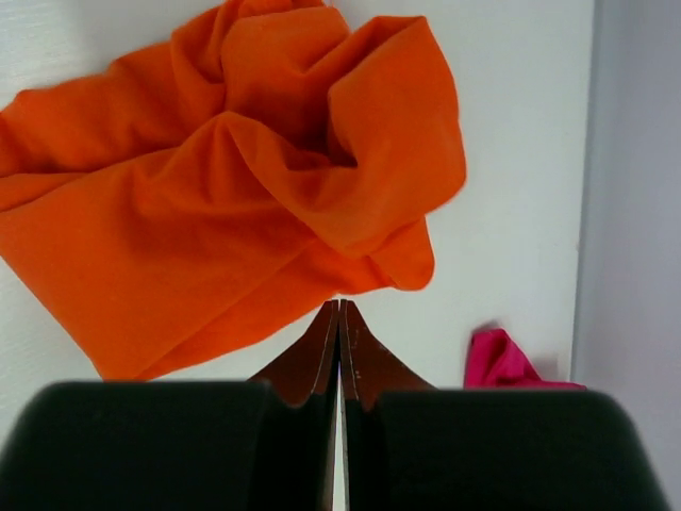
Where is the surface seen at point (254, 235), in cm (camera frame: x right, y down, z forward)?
(-4.1, -1.2, 19.5)

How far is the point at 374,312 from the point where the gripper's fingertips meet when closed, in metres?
0.174

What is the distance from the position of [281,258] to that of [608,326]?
0.411 meters

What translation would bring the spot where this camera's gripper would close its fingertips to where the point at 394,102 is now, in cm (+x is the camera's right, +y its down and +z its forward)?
(2.0, -7.5, 0.1)

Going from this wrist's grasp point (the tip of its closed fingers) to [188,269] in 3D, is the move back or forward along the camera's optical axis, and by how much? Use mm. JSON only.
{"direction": "forward", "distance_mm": 38}

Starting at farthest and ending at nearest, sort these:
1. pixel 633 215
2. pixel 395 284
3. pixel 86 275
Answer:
pixel 633 215
pixel 395 284
pixel 86 275

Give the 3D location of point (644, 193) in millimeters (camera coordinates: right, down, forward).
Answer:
(268, -60, 363)

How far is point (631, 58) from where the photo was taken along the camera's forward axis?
1.093 feet

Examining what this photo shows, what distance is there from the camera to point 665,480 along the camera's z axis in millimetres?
466

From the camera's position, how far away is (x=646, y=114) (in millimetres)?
338

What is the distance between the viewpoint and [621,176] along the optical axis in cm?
37.6

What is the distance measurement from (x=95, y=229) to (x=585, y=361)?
533 millimetres

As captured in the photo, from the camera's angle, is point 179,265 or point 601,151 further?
point 601,151

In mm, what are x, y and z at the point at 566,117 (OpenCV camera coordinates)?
(191, -122, 349)

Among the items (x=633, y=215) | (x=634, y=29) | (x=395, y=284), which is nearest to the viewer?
(x=395, y=284)

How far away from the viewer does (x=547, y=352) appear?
0.454 metres

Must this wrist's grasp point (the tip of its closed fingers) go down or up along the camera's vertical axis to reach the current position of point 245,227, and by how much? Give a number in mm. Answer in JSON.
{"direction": "up", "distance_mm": 33}

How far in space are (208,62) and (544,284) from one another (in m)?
0.361

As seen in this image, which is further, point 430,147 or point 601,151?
point 601,151

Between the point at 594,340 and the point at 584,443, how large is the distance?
1.735 feet

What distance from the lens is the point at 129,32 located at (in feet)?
0.634

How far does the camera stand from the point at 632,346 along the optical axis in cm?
43.4

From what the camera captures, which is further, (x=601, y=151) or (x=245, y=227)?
(x=601, y=151)

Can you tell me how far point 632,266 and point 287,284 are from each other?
1.181 ft

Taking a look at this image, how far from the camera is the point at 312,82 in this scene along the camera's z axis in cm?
17.6

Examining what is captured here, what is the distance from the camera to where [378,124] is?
146 millimetres

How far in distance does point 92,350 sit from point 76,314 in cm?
1.9
